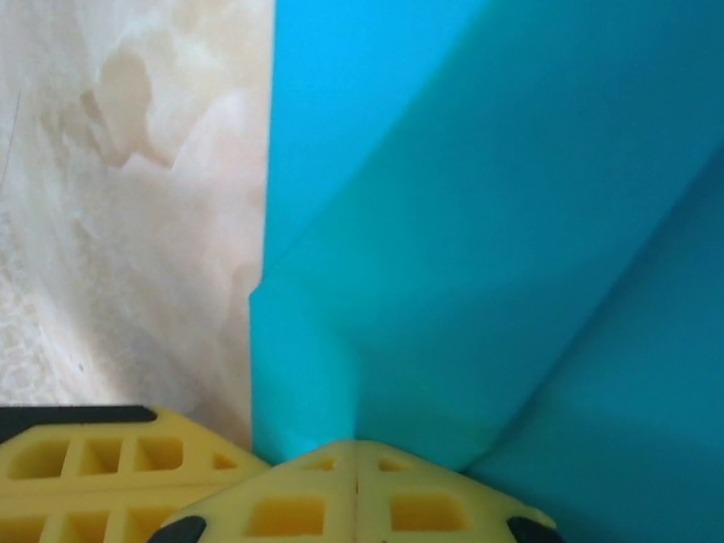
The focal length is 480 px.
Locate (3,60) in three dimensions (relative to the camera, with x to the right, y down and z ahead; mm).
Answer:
(-122, -71, 162)

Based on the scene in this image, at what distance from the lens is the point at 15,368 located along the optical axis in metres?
0.287

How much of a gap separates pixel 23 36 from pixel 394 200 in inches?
5.66

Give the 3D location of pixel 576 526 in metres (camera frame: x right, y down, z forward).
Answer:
(0.030, 0.036, 0.067)

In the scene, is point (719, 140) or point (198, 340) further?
point (198, 340)

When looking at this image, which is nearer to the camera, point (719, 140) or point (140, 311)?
point (719, 140)

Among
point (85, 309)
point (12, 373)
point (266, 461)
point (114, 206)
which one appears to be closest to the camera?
point (266, 461)

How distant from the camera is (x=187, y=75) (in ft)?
0.322

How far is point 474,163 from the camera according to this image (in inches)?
2.54

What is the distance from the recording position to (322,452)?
0.083 metres

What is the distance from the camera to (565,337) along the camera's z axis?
0.062 metres

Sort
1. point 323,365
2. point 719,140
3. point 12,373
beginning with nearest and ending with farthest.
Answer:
point 719,140
point 323,365
point 12,373

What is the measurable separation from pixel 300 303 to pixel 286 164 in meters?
0.026

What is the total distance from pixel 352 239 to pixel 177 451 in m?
0.072

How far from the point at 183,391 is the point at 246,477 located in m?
0.043

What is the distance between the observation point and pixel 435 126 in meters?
0.067

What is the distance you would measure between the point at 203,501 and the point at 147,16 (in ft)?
0.314

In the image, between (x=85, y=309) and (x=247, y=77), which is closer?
(x=247, y=77)

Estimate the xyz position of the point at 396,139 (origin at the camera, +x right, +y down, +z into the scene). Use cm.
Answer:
(0.5, -1.9, 7.1)

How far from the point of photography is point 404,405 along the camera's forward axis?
8.2cm

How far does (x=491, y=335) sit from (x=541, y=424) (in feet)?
0.047

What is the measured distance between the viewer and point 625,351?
0.058 metres

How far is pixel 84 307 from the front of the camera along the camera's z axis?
17.5cm
